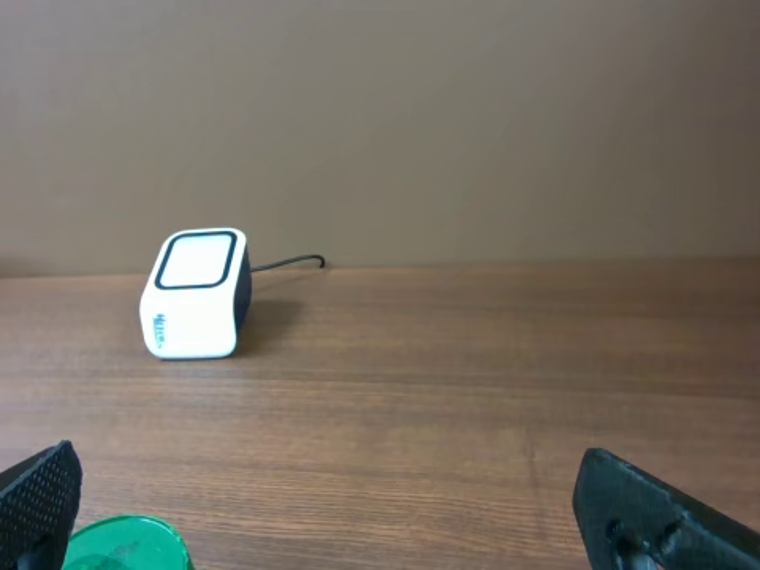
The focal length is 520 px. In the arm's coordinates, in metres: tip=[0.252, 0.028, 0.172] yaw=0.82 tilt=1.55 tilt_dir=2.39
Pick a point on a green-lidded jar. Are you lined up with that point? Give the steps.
Green-lidded jar: at (127, 543)
Spot straight below the gripper: below the image
Gap right in the image ≈ -0.091 m
Gap up in the image ≈ 0.071 m
Image right, in the arm's axes = (cos(yaw), sin(yaw)) = (cos(0.82), sin(0.82)) = (0.682, 0.731)
Image up, in the arm's axes = (-sin(yaw), cos(yaw)) = (-0.731, 0.682)
Move = gap right × image right + gap up × image up = -0.091 × (0.682, 0.731) + 0.071 × (-0.731, 0.682) = (-0.114, -0.018) m
Goal = tip + move = (0.252, 0.028) + (-0.114, -0.018) = (0.138, 0.010) m
Length of the move = √((-0.114)² + (-0.018)²) = 0.115 m
Lined up (within 0.02 m)? 0.115 ≥ 0.02, so no
